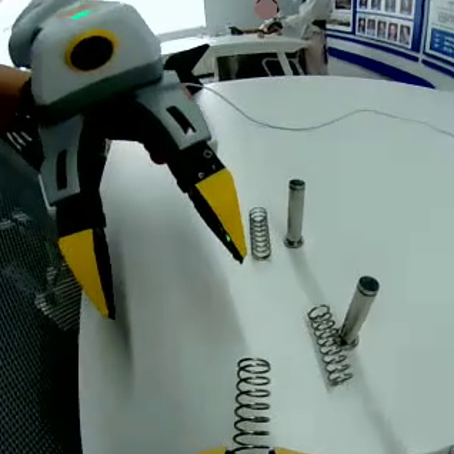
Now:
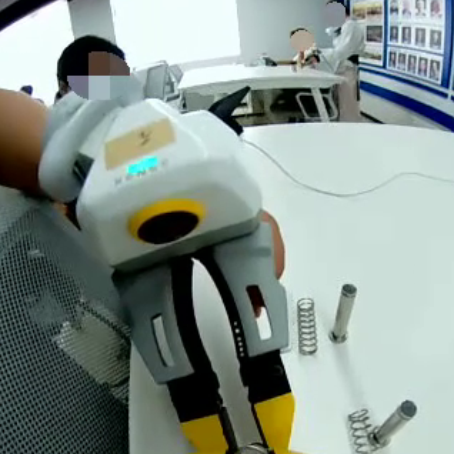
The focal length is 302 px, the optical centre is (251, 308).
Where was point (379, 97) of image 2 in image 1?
[347, 62]
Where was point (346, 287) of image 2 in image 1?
[293, 182]
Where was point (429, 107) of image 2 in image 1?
[398, 70]
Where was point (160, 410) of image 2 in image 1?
[109, 326]
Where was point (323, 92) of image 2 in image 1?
[289, 56]
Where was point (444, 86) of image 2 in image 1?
[415, 50]
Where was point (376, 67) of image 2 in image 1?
[345, 34]
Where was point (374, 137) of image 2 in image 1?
[334, 84]
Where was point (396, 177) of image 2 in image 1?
[355, 115]
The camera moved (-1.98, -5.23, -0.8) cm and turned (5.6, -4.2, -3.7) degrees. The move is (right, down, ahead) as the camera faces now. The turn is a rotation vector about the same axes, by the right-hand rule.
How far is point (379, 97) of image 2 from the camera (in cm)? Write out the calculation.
Match in image 1: (347, 62)
Lens distortion: too large to triangulate
Depth ≈ 289.3 cm
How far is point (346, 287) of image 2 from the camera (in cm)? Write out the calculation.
Match in image 1: (293, 182)
Lens distortion: too large to triangulate
Depth ≈ 21.1 cm
